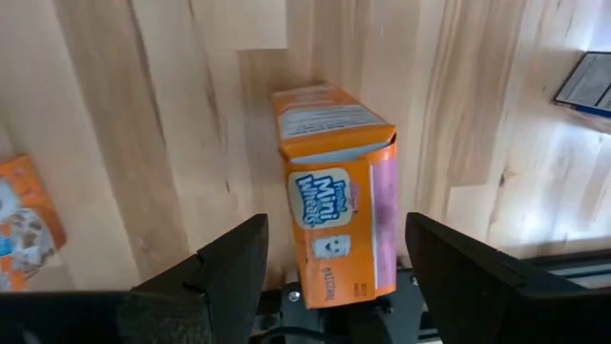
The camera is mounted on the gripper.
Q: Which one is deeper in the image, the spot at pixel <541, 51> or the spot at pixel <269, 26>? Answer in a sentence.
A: Comparing the spot at pixel <269, 26> with the spot at pixel <541, 51>, the object at greater depth is the spot at pixel <541, 51>.
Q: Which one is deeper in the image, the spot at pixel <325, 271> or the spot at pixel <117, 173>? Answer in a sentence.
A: Comparing the spot at pixel <117, 173> with the spot at pixel <325, 271>, the object at greater depth is the spot at pixel <117, 173>.
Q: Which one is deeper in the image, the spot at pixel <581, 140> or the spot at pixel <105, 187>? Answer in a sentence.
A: Comparing the spot at pixel <105, 187> with the spot at pixel <581, 140>, the object at greater depth is the spot at pixel <581, 140>.
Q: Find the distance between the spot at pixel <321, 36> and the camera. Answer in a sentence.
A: The distance from the camera to the spot at pixel <321, 36> is 8 inches.
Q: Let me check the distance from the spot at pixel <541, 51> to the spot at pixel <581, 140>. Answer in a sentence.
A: Measured point to point, the spot at pixel <541, 51> and the spot at pixel <581, 140> are 4 inches apart.
